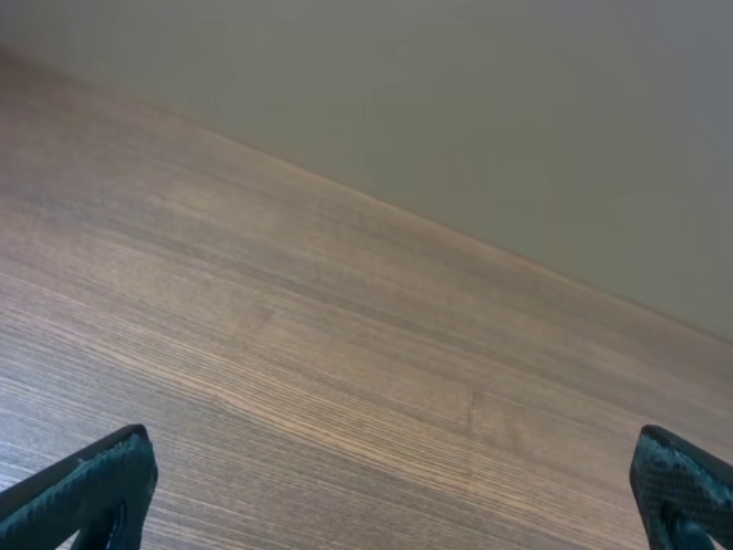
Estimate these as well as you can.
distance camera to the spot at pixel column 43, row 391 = 27 cm
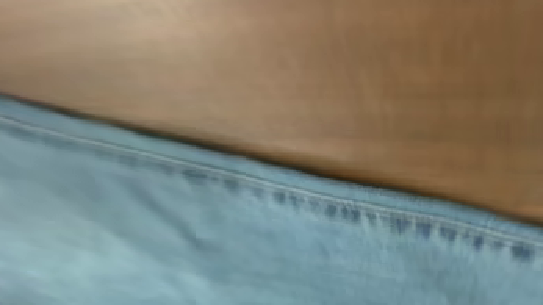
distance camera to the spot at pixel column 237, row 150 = 26 cm
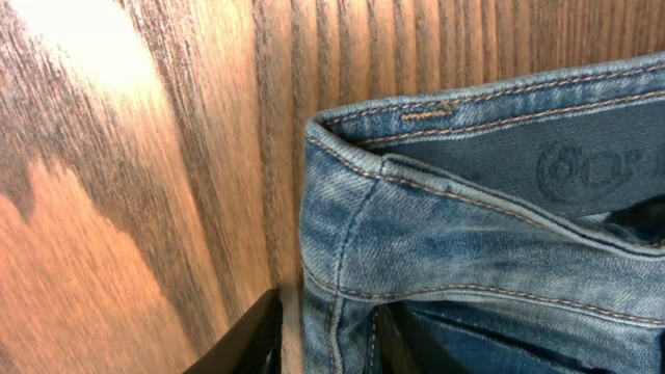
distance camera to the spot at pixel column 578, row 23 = 8 cm
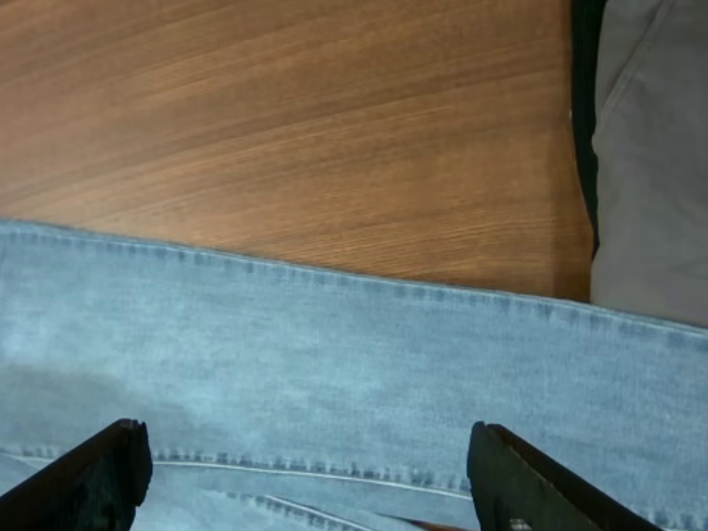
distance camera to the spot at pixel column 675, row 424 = 32 cm
